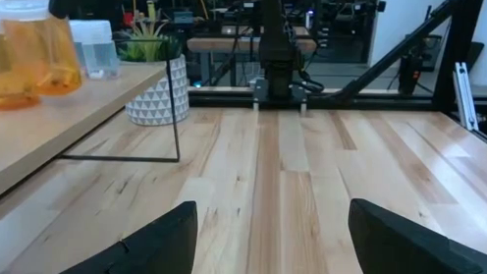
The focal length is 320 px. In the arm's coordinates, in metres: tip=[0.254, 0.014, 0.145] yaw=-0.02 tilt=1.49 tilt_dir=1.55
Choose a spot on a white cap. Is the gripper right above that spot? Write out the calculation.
White cap: at (23, 8)
Going straight down, the gripper lands: below the picture
Gap right in the picture ≈ -0.167 m
Gap up in the picture ≈ 0.153 m
Picture right, in the arm's axes = (cos(yaw), sin(yaw)) = (cos(-0.02), sin(-0.02)) = (1.000, -0.020)
Picture up, in the arm's axes = (-sin(yaw), cos(yaw)) = (0.020, 1.000)
Move = gap right × picture right + gap up × picture up = -0.167 × (1.000, -0.020) + 0.153 × (0.020, 1.000) = (-0.164, 0.156) m
Goal = tip + move = (0.254, 0.014) + (-0.164, 0.156) = (0.090, 0.170) m
Length of the move = √((-0.164)² + 0.156²) = 0.226 m
Lined up (within 0.02 m)? 0.226 ≥ 0.02, so no
